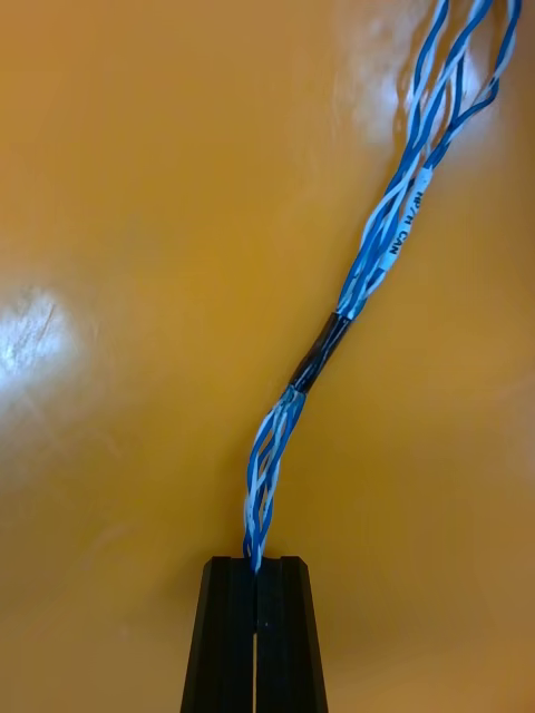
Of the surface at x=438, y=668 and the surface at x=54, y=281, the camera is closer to the surface at x=54, y=281.
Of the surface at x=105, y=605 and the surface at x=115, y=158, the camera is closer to the surface at x=115, y=158.
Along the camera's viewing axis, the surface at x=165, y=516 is 105 mm out.
